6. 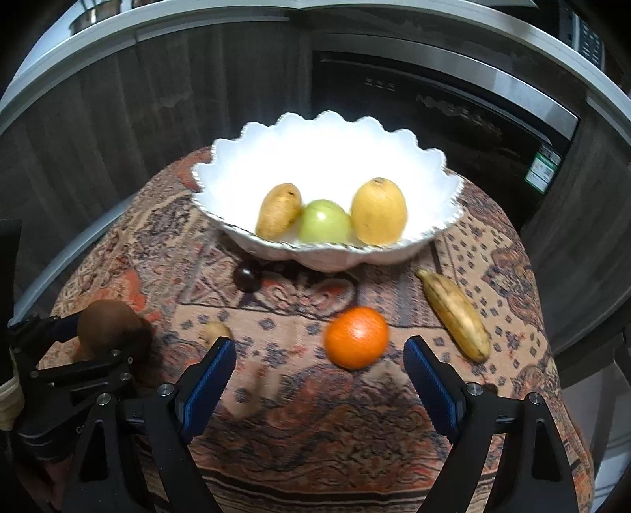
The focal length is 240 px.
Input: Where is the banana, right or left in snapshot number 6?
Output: Right.
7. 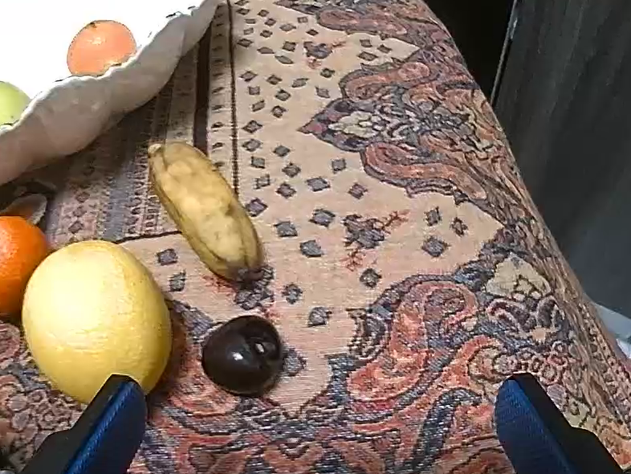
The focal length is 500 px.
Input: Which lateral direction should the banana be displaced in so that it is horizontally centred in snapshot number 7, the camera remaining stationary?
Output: Right.
